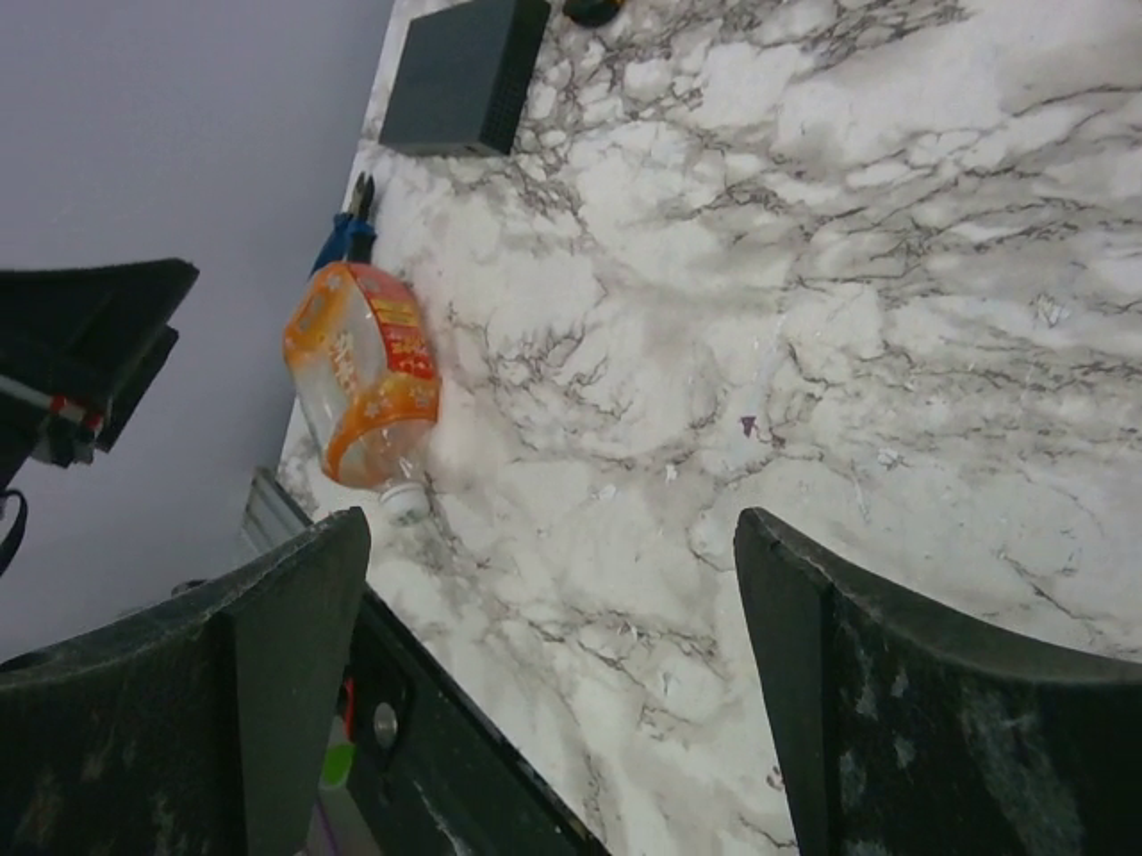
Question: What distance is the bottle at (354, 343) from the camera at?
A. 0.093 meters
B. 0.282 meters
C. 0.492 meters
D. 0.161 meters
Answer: C.

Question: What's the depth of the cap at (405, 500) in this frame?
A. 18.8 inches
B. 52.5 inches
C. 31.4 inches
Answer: A.

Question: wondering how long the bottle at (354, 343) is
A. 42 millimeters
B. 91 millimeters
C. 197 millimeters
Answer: C.

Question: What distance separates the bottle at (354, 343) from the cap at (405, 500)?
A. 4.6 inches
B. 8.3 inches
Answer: A.

